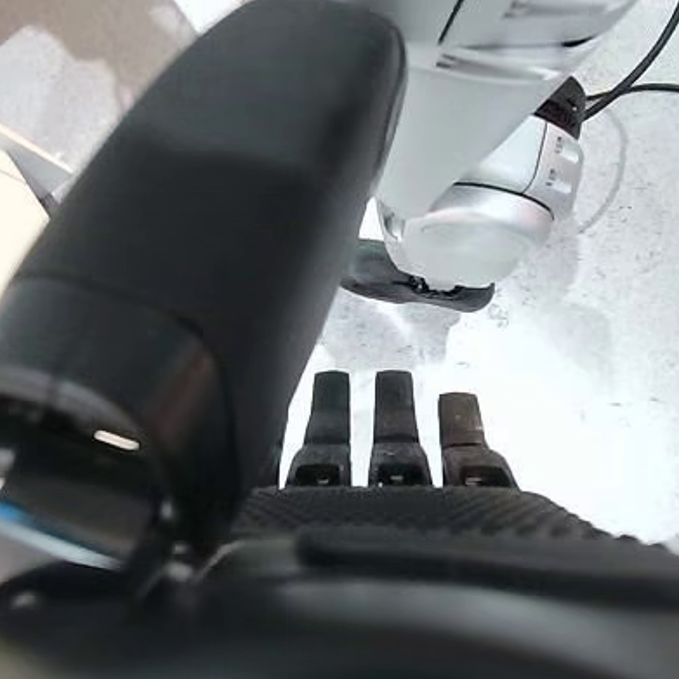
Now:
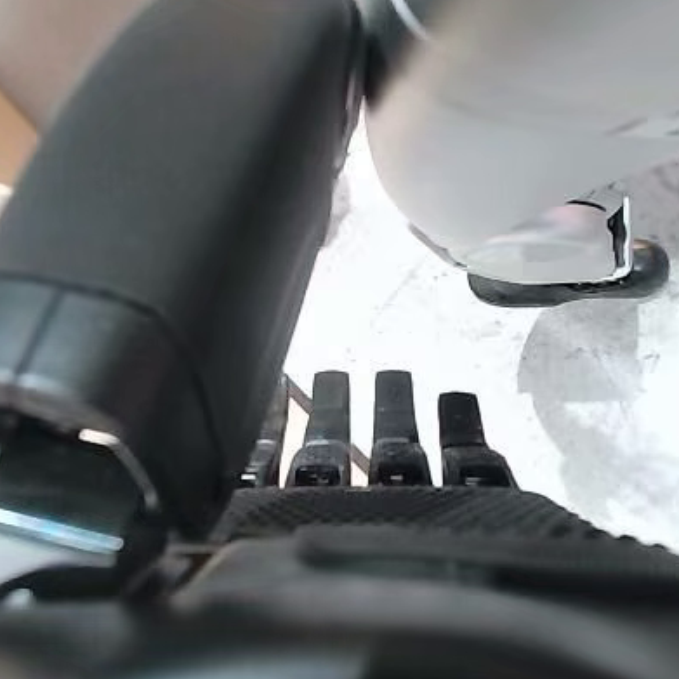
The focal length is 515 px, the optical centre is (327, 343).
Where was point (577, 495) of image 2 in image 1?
hidden
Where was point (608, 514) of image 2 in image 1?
hidden
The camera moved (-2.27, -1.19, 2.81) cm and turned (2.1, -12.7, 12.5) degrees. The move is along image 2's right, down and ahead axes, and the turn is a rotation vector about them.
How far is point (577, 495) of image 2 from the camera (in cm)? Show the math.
Same point in image 1: hidden, so can't triangulate
Depth by eye ≈ 51.4 cm
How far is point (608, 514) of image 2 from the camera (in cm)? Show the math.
Same point in image 1: hidden, so can't triangulate
Depth by eye ≈ 50.4 cm
